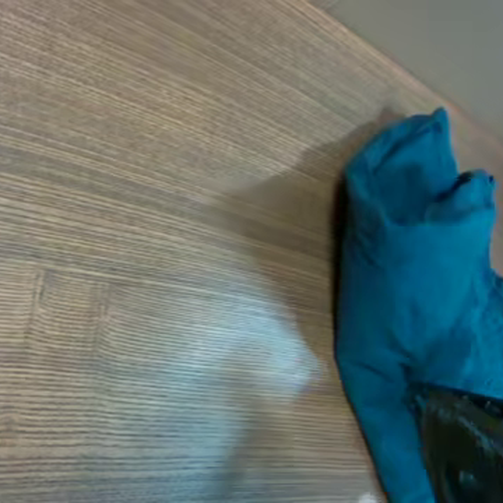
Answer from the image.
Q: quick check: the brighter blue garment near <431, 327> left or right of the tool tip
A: right
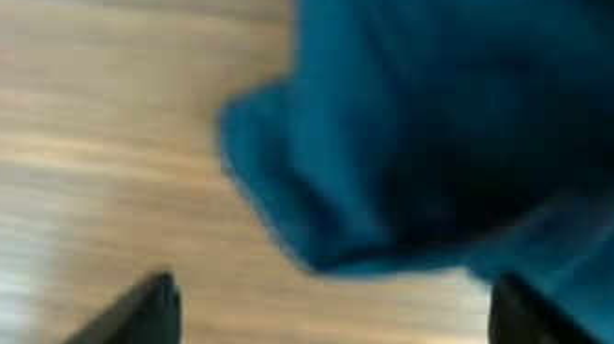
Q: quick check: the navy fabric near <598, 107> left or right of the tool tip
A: right
